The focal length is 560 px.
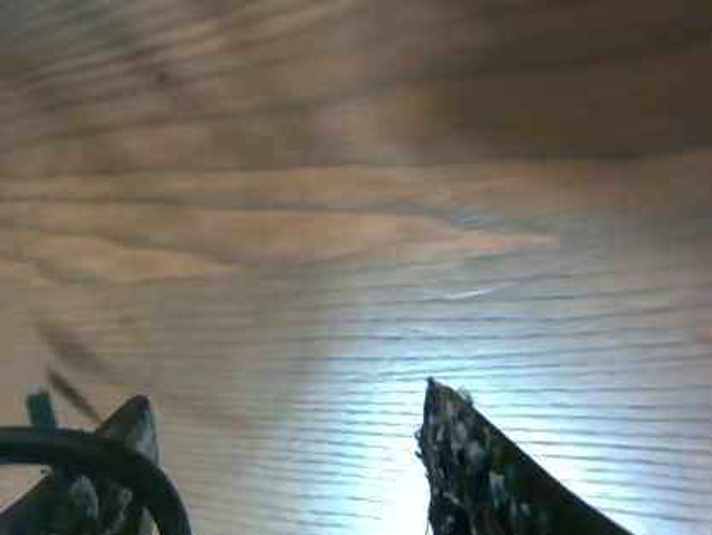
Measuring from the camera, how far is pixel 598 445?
0.17 meters

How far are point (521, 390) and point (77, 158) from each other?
0.604ft

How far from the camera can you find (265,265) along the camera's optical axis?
19.1 centimetres

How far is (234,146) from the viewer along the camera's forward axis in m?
0.19

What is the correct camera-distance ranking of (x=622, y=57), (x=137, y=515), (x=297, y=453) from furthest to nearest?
(x=297, y=453), (x=622, y=57), (x=137, y=515)

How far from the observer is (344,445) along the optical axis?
0.626 feet

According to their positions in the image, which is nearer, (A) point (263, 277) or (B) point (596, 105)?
(B) point (596, 105)

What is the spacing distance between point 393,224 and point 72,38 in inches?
5.88

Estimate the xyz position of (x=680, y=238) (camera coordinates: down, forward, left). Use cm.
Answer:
(-0.8, 15.2, -8.1)

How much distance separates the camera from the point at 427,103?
166mm

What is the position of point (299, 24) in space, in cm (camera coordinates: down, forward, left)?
(-7.8, 17.5, 1.8)

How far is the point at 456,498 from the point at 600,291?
0.313ft

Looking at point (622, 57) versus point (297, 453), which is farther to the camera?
point (297, 453)

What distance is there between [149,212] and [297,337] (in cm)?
7.5

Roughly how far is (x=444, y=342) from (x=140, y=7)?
6.29 inches

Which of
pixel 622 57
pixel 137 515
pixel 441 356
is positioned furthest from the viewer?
pixel 441 356

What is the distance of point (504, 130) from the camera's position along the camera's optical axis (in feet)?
0.53

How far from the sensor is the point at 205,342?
0.667 feet

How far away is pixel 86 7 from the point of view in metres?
0.20

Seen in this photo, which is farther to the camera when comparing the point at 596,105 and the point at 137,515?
the point at 596,105

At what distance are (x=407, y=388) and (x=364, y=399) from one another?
1.5 centimetres

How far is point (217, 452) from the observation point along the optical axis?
20.9 centimetres

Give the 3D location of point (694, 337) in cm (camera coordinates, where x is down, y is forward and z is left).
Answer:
(1.8, 15.4, -8.6)
